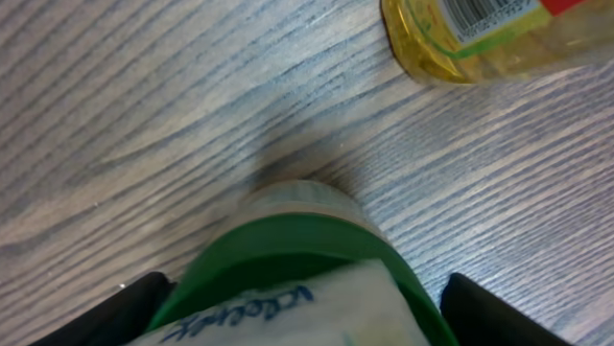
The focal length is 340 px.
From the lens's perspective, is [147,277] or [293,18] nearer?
[147,277]

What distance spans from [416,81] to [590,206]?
9.3 centimetres

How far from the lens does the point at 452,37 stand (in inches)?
3.76

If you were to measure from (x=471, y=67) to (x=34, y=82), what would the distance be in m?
0.166

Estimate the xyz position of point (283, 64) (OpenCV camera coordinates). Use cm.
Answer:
(-1.0, -4.4, 13.7)

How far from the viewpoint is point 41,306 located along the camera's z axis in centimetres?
14.8

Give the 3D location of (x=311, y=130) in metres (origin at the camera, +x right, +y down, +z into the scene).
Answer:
(0.002, -0.018, 0.140)

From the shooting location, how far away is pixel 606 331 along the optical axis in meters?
0.153

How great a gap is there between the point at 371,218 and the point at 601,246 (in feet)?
0.331

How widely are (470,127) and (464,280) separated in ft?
0.250

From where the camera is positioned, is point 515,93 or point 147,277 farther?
point 515,93

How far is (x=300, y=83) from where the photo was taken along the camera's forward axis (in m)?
0.138

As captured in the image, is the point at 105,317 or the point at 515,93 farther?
the point at 515,93

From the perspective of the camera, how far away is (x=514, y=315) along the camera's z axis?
0.070 metres

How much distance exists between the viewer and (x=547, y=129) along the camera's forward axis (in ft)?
0.465

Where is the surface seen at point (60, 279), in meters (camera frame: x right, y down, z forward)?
(-0.110, 0.047, 0.147)

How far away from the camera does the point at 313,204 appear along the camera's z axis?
10.8cm

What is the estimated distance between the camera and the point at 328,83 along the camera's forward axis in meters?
0.138

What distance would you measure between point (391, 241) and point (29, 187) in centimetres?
15.7

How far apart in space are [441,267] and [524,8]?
110 millimetres

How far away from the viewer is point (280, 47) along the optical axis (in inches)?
5.37
